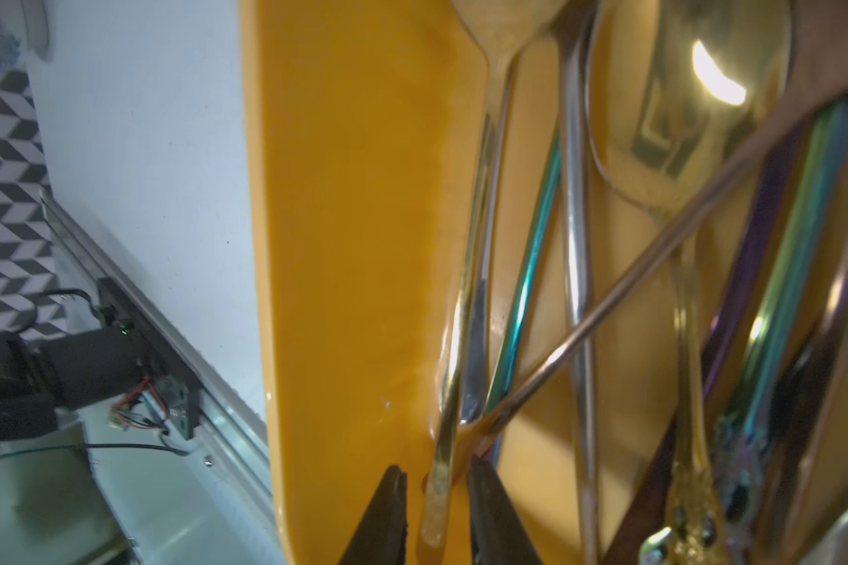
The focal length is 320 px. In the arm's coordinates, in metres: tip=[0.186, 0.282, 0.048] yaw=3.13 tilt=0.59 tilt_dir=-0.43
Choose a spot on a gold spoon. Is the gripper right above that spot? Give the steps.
Gold spoon: pixel (689, 61)
Going straight down, the gripper lands at: (472, 412)
Error right in the image ≈ 0.048 m
Error up in the image ≈ 0.102 m
Image right, in the arm's axes = (cos(yaw), sin(yaw)) = (cos(3.13), sin(3.13)) = (-1.000, 0.012)
Image up, in the arm's axes = (-sin(yaw), cos(yaw)) = (-0.012, -1.000)
Move = error right × image right + error up × image up = 0.048 × (-1.000, 0.012) + 0.102 × (-0.012, -1.000) = (-0.049, -0.101) m
Target = tip + move = (0.186, 0.282) + (-0.049, -0.101) = (0.137, 0.181) m
Distance to move = √((-0.049)² + (-0.101)²) = 0.112 m
Lined up (within 0.02 m)? 0.112 ≥ 0.02, so no
